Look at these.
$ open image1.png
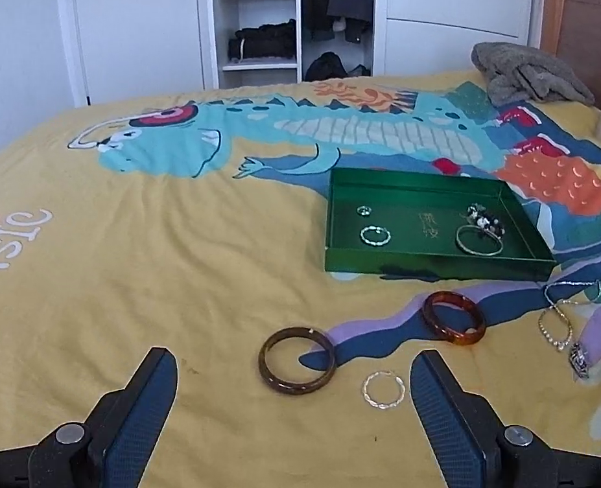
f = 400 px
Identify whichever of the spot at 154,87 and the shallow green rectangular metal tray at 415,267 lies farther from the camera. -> Farther: the spot at 154,87
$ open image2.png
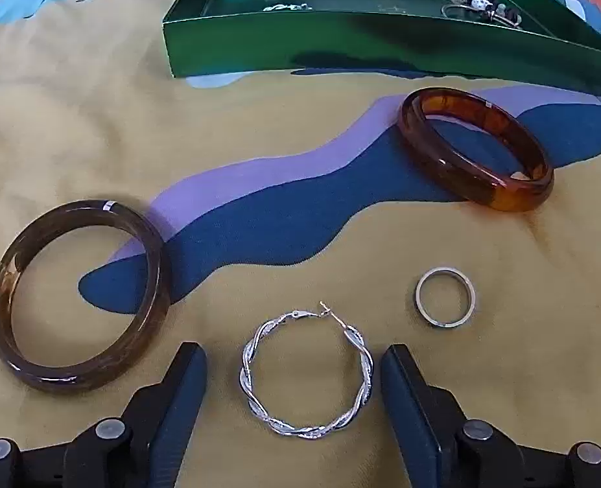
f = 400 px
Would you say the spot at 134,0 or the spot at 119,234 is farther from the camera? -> Probably the spot at 134,0.
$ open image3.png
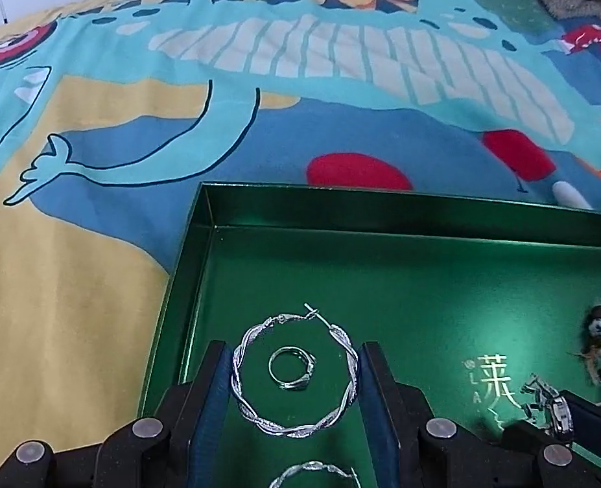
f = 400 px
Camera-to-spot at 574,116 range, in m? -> It's 0.32 metres away.
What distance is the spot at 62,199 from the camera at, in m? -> It's roughly 0.23 metres from the lens.
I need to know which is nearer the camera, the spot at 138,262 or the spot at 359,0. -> The spot at 138,262 is closer to the camera.
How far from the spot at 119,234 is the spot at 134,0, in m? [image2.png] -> Around 0.28 metres.
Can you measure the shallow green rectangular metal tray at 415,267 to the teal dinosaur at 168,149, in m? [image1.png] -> Somewhere around 0.57 metres.
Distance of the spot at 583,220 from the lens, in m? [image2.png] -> Estimated at 0.14 metres.
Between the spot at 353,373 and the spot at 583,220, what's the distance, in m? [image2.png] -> Straight line: 0.12 metres.
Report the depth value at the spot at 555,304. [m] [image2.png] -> The camera is 0.12 metres from the spot at 555,304.
